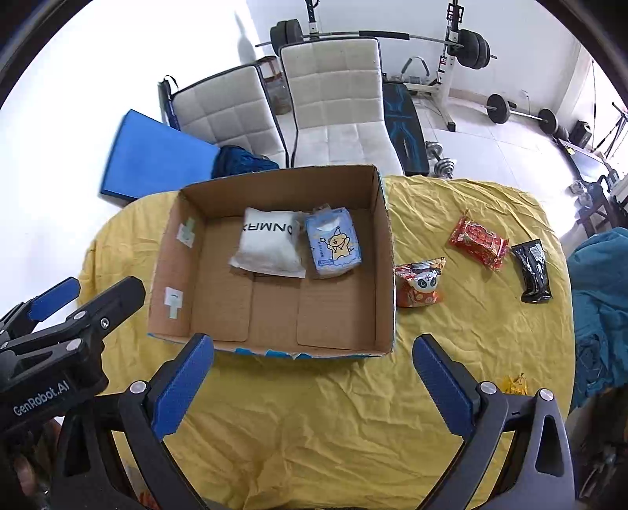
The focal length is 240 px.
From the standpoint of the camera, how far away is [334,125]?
948 millimetres

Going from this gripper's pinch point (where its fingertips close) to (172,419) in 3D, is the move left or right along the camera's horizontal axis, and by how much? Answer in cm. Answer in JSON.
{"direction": "left", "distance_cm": 5.3}

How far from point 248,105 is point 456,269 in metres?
0.850

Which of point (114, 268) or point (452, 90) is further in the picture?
point (452, 90)

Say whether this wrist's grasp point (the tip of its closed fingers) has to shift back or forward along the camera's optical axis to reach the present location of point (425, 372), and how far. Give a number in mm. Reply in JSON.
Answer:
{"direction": "back", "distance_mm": 34}

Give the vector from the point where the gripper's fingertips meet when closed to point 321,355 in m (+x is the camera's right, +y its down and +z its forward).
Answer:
(0.010, 0.059, 0.119)

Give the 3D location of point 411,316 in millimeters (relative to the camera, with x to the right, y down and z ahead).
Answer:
(155, 76, 346)

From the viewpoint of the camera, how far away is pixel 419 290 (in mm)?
311

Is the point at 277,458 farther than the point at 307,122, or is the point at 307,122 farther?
the point at 307,122

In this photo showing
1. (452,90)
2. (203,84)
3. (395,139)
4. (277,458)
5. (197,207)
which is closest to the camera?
(277,458)

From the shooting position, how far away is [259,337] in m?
0.364

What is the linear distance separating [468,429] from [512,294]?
401 millimetres

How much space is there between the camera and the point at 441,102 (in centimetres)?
143.2

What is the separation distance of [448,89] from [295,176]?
6.391 ft

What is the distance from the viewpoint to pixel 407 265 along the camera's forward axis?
327 millimetres

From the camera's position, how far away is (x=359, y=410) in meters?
0.304

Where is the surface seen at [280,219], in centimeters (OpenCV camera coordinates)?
(-4.8, -7.1, 36.1)

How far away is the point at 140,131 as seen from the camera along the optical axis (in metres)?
0.525

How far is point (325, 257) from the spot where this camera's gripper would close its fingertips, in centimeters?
23.1

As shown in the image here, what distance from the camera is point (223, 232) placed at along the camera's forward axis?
434 mm

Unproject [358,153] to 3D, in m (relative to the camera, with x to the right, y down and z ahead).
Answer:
(0.183, -0.445, 0.864)

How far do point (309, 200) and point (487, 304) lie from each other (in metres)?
0.352

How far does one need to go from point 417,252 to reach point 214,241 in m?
0.365

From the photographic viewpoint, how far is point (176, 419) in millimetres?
69

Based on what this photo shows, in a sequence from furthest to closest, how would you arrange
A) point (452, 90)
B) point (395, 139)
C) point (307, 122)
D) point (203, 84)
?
1. point (452, 90)
2. point (395, 139)
3. point (307, 122)
4. point (203, 84)

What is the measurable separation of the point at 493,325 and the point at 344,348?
25.6 centimetres
